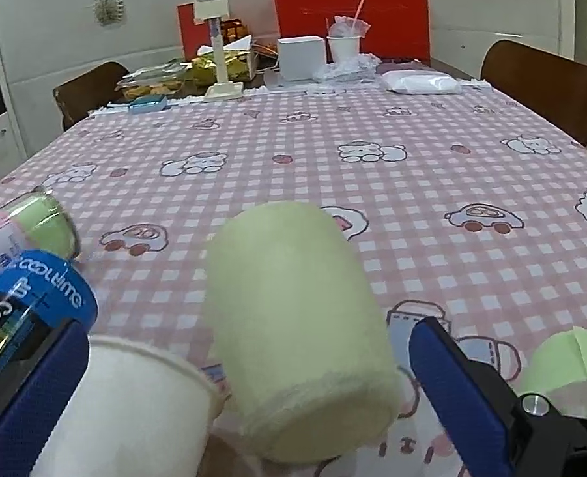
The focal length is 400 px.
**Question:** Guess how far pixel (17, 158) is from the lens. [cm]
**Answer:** Approximately 128.5 centimeters.

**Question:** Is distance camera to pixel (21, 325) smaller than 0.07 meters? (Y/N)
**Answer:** N.

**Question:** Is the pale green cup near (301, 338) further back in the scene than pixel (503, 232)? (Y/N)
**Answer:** N.

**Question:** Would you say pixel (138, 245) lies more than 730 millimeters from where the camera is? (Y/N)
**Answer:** N.

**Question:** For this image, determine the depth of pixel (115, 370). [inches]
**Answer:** Approximately 5.2 inches.

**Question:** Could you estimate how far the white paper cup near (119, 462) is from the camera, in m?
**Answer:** Approximately 0.111 meters.

